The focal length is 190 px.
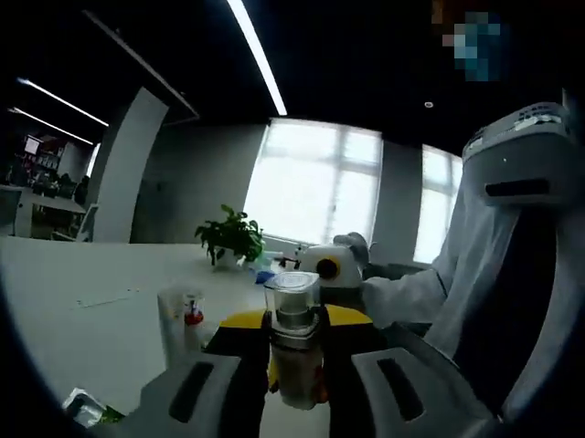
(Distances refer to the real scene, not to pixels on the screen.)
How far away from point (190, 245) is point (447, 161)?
3633 mm

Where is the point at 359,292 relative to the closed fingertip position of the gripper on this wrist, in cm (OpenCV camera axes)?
(7.5, 3.3, 7.9)

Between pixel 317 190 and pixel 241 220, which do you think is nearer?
pixel 241 220

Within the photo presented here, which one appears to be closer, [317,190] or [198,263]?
[198,263]

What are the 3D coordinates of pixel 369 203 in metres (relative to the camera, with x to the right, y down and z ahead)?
(0.995, -0.214, 2.500)

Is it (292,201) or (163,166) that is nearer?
(292,201)

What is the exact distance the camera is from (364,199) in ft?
8.26

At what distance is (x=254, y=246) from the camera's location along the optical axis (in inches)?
43.45

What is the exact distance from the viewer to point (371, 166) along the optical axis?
2.54 metres

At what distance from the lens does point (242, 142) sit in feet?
9.12

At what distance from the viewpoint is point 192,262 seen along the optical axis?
0.97 meters

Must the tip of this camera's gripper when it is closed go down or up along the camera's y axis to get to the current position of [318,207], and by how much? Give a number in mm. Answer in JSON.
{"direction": "up", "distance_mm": 213}

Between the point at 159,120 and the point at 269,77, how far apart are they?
2010 mm

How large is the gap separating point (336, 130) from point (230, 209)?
7.374ft

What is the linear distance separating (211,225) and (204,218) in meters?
1.91

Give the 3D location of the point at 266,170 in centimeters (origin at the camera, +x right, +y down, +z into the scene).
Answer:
(-43.4, -71.8, 272.8)

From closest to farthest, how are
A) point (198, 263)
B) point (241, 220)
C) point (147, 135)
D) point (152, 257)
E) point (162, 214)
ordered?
1. point (152, 257)
2. point (198, 263)
3. point (241, 220)
4. point (147, 135)
5. point (162, 214)

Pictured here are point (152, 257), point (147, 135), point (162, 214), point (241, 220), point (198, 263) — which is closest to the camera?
point (152, 257)

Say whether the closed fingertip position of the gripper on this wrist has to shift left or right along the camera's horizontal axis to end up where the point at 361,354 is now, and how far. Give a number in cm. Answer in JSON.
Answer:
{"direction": "right", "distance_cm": 2.6}

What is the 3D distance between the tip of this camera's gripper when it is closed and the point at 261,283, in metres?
0.86

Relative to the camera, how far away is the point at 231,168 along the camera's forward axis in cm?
273.7

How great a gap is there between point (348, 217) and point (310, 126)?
1495mm

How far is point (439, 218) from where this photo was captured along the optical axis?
7.546ft

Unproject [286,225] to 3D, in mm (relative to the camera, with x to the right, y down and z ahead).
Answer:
(-133, 82, 2615)

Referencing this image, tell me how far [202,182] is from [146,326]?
282.3cm

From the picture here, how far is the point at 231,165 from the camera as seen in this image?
9.000 ft

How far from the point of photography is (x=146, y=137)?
2.12 meters
